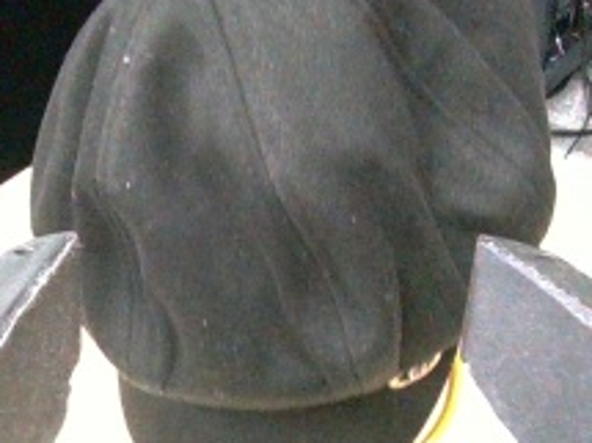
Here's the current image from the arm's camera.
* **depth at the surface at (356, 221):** 18 centimeters
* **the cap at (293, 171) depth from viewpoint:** 18 centimeters
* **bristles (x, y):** not in the image
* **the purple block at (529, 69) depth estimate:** not in the image
